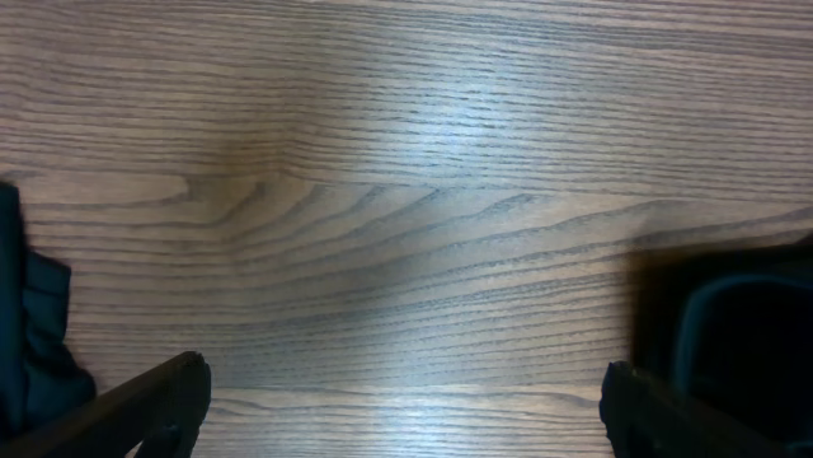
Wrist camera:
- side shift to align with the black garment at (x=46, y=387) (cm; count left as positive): 19.2
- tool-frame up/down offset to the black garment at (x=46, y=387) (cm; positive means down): 9.8
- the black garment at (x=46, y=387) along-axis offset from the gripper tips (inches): 3.4
